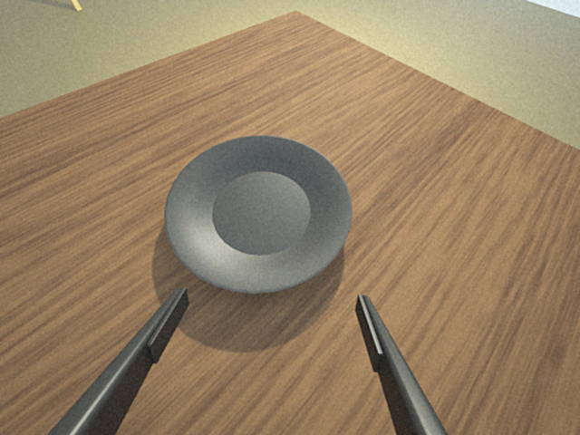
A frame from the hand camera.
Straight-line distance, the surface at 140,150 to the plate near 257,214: 0.182 meters.
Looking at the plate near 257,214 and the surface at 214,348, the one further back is the plate near 257,214.
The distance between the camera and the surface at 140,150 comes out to 0.299 meters.
